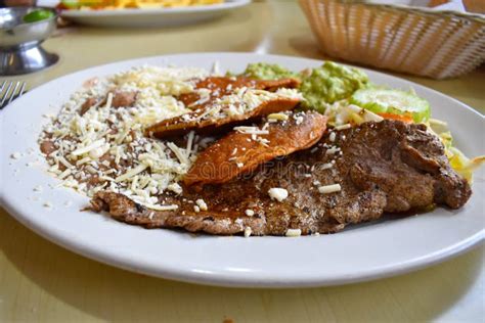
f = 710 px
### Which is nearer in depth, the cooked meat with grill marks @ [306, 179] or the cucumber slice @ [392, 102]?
the cooked meat with grill marks

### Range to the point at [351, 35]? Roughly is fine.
~580 mm

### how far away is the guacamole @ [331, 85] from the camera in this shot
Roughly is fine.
~461 mm

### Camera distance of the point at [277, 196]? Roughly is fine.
~355 mm

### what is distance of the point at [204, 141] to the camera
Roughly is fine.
~404 mm

